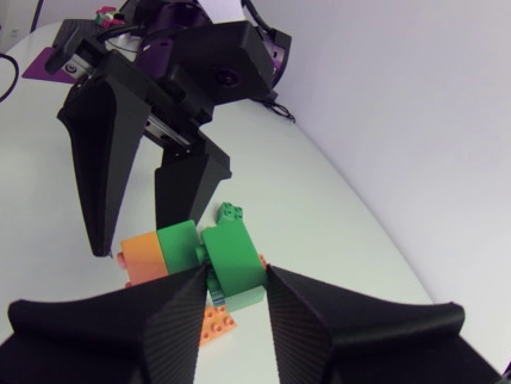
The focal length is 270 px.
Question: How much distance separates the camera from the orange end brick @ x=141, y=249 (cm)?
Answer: It's roughly 13.6 centimeters from the lens.

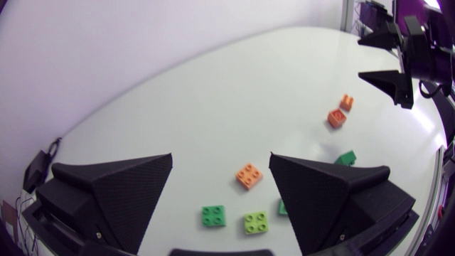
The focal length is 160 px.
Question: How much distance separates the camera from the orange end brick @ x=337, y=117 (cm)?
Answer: It's roughly 26.5 centimeters from the lens.

